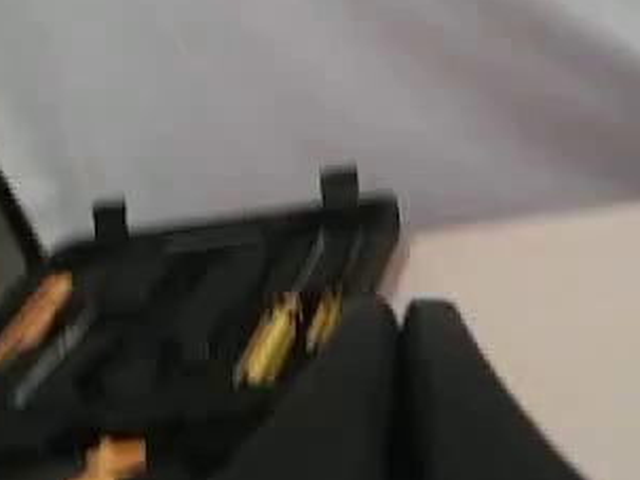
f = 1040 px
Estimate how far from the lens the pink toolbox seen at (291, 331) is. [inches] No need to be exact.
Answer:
I can't find the pink toolbox in this picture.
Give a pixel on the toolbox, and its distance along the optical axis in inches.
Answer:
(155, 335), 24 in
